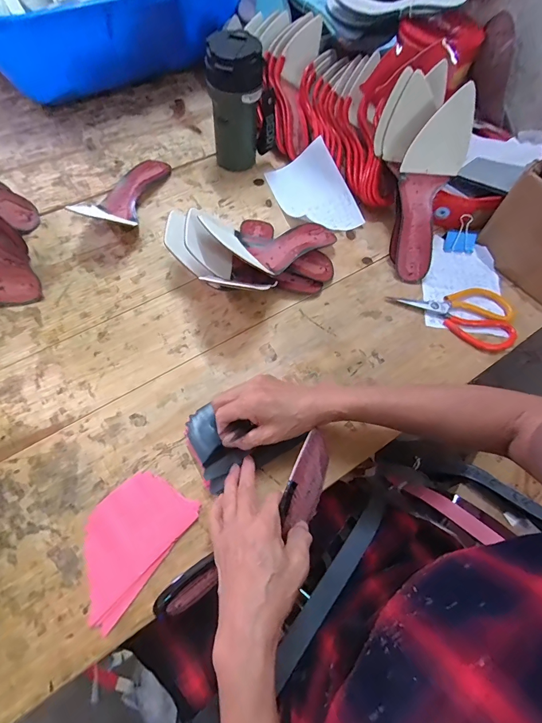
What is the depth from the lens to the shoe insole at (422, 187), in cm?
54.1
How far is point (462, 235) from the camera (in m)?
0.581
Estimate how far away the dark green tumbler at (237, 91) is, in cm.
59.7
